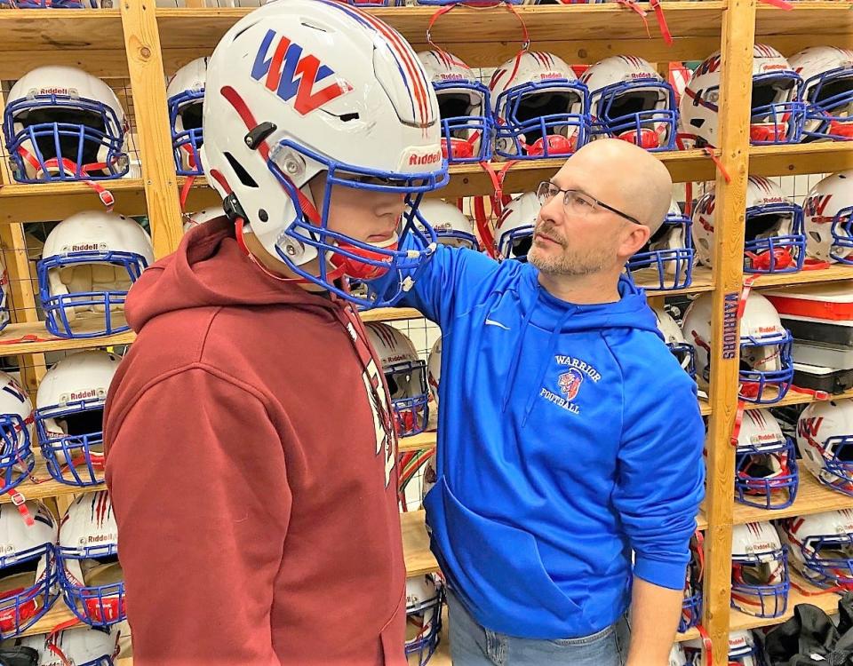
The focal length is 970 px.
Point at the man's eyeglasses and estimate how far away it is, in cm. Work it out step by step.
Position in the image: (576, 201)
Opposite edges: (537, 189), (641, 223)
Size in the image = √((641 - 537)² + (223 - 189)²) = 109 px
Physical size ≈ 18.1 cm
Distance = focal length · physical size / size in the image = 970 · 18.1 / 109 = 161.1 cm
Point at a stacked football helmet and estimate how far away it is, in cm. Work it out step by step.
Position in the image: (75, 416)
Opposite edges: (69, 485), (82, 352)
Size in the image = √((82 - 69)² + (485 - 352)²) = 134 px
Physical size ≈ 27.1 cm
Distance = focal length · physical size / size in the image = 970 · 27.1 / 134 = 196.2 cm
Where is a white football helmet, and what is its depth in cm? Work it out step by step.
Position in the image: (91, 561)
Opposite edges: (85, 494), (98, 625)
Size in the image = √((98 - 85)² + (625 - 494)²) = 132 px
Physical size ≈ 27.0 cm
Distance = focal length · physical size / size in the image = 970 · 27.0 / 132 = 198.4 cm
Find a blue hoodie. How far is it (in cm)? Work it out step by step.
Position in the image: (555, 447)
Opposite edges: (515, 261), (593, 631)
Size in the image = √((593 - 515)² + (631 - 261)²) = 378 px
Physical size ≈ 61.1 cm
Distance = focal length · physical size / size in the image = 970 · 61.1 / 378 = 156.8 cm
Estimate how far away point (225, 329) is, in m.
1.083
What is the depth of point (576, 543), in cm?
156.4
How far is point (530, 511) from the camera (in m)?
1.547
